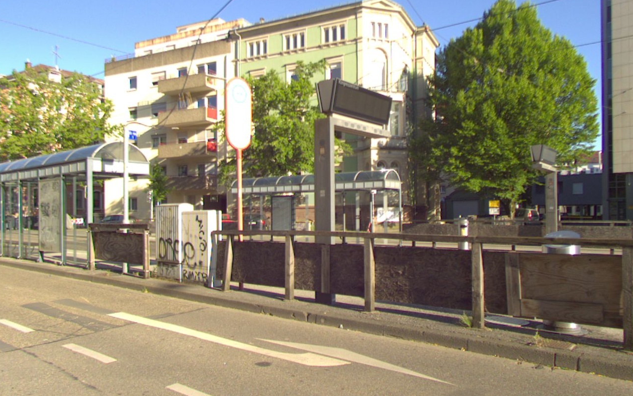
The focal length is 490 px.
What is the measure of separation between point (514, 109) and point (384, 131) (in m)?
25.0

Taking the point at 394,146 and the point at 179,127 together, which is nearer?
the point at 394,146

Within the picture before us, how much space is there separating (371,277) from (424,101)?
36.8 metres

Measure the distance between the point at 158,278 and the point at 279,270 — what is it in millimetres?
3180

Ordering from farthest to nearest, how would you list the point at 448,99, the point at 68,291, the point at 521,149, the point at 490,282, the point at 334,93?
the point at 448,99, the point at 521,149, the point at 68,291, the point at 334,93, the point at 490,282

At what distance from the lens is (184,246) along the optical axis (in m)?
9.12

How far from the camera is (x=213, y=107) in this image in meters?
45.0

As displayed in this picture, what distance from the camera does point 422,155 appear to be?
33295 millimetres

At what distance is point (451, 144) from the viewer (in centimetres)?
3101

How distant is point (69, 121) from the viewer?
158ft

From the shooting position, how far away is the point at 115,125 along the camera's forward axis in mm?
46252

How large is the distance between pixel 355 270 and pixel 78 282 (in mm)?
6656

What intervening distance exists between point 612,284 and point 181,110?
39613 millimetres

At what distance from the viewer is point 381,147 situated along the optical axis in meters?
34.8

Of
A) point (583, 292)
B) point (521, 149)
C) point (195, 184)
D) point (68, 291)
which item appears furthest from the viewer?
point (195, 184)

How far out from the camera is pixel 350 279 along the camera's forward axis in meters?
6.71

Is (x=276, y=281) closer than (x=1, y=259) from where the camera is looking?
Yes

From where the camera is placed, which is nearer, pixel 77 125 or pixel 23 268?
pixel 23 268

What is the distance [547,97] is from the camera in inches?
1147

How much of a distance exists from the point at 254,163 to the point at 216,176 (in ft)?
27.2

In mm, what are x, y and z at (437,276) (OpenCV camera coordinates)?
(1427, 900, 5896)

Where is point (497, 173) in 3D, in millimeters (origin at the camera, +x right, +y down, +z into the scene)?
(11893, -1603, 33210)

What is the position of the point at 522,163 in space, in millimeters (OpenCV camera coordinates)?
(13254, -2156, 32603)
